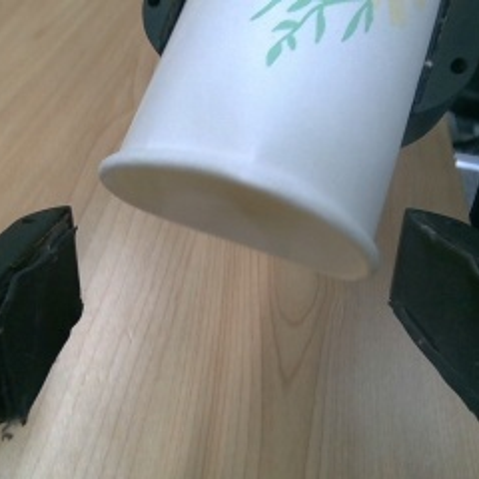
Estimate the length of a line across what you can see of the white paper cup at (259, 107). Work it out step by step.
Physical size ≈ 4.9 cm
Endpoints: (153, 82), (399, 141)
Size in pixels = √((399 - 153)² + (141 - 82)²) = 253 px
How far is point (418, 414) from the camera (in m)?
0.19
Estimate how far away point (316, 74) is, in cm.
7.4
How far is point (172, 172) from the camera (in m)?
0.07
